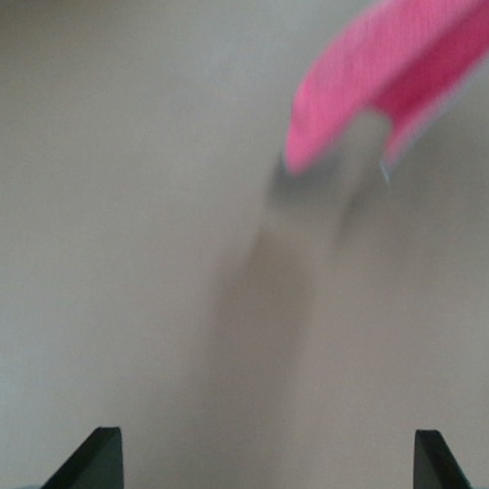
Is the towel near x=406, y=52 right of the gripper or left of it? right
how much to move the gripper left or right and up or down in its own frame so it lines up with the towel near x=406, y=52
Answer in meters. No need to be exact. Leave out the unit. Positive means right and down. 0.10, -0.21
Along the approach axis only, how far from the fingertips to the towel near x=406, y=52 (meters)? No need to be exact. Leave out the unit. 0.26
